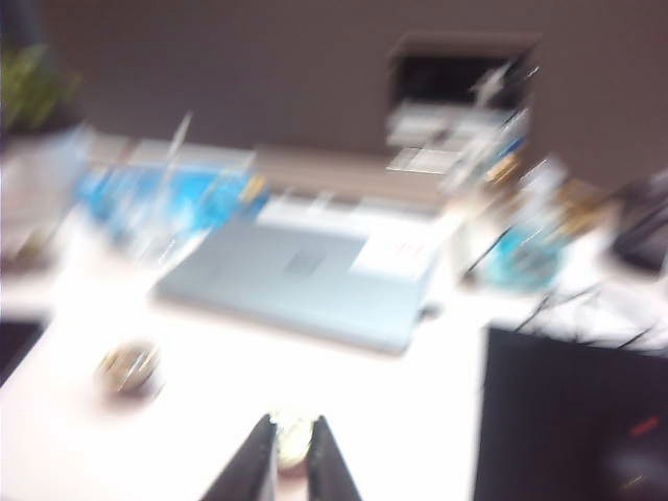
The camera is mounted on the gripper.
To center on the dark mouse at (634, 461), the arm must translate right.
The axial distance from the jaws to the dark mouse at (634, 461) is 16.8 cm.
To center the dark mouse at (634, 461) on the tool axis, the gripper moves 23.1 cm right and 24.8 cm down.
